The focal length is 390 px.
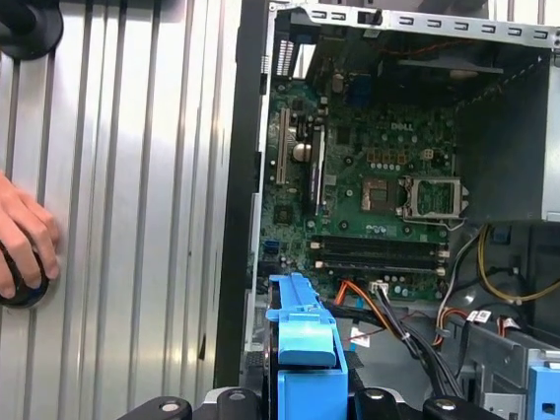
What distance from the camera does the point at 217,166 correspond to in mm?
468

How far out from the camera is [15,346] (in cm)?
44.2

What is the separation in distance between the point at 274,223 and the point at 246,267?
0.161m

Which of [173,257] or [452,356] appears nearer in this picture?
[452,356]

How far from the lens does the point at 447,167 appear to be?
46.3cm

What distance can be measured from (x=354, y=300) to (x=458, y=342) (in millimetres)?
118

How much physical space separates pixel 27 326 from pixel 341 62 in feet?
1.504

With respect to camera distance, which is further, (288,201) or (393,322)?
(288,201)

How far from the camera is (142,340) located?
1.481 feet

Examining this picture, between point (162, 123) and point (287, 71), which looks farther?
point (162, 123)

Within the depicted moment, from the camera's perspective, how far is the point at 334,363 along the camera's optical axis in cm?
11.7

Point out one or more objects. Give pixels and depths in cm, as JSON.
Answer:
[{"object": "disk", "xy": [306, 337], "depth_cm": 12.0}]

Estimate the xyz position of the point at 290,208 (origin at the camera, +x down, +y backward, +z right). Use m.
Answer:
(-0.001, -0.449, 0.012)

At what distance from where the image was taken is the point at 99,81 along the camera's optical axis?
0.464m

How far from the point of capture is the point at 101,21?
467mm

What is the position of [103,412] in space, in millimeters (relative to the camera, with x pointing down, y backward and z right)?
(237, -445, -207)

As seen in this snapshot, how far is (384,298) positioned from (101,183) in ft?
1.142

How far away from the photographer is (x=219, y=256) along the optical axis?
0.463 meters
